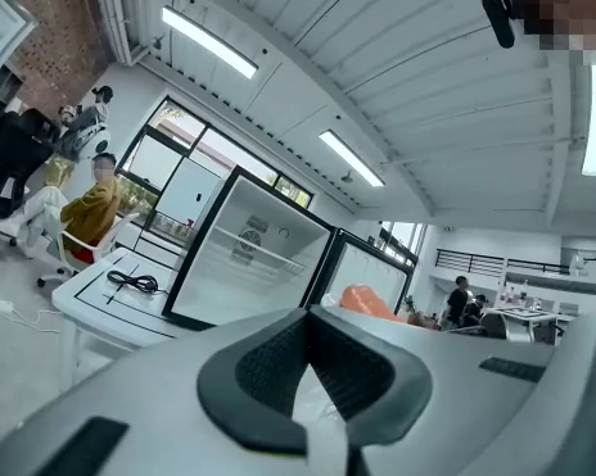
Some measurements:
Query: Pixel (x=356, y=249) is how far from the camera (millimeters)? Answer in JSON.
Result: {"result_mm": 680}
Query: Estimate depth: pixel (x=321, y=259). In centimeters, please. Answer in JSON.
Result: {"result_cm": 68}
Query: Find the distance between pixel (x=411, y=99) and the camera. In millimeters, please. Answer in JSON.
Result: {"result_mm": 1442}
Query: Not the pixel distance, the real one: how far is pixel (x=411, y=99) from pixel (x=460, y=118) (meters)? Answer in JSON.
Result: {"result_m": 0.54}
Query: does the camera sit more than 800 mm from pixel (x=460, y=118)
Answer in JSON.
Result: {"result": true}
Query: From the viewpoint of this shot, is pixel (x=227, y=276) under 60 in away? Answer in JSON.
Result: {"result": true}
